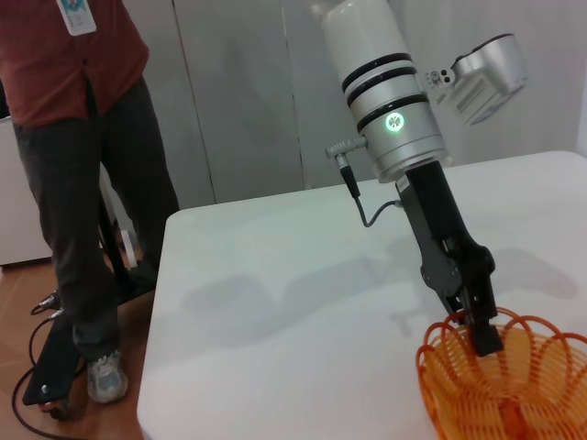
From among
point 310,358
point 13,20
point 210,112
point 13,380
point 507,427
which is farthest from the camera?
point 210,112

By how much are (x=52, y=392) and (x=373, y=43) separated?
4.553ft

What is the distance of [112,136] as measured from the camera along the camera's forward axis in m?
1.378

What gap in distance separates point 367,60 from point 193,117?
172.3cm

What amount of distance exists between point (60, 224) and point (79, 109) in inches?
11.25

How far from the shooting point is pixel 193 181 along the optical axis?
7.135 ft

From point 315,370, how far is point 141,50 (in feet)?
3.572

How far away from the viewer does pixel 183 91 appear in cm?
199.8

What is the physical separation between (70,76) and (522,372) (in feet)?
3.564

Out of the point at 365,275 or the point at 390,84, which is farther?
the point at 365,275

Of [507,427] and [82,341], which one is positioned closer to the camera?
[507,427]

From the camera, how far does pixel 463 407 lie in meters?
0.370

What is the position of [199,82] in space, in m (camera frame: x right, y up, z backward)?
(-0.356, 0.495, -1.983)

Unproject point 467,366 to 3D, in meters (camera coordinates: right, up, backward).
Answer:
(0.118, -0.101, -0.393)

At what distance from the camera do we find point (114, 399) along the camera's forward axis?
61.23 inches

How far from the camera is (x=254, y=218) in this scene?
0.729 m

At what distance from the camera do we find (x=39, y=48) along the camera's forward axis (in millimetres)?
1097

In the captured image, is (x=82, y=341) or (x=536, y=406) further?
(x=82, y=341)

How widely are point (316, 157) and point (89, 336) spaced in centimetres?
104.5

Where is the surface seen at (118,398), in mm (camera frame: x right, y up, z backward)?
(-505, -493, -1566)

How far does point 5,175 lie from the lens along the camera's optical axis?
202.3 centimetres

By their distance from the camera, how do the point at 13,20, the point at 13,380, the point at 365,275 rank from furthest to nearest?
the point at 13,380
the point at 13,20
the point at 365,275

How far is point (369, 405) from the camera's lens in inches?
16.69
